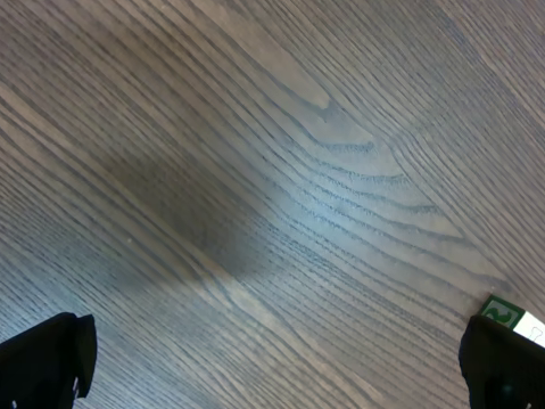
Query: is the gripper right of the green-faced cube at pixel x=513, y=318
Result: No
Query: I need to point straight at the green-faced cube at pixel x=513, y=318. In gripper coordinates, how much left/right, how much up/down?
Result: Move the gripper 0.161 m right and 0.097 m down.
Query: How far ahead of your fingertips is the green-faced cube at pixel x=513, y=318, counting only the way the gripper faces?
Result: It's 0.109 m.
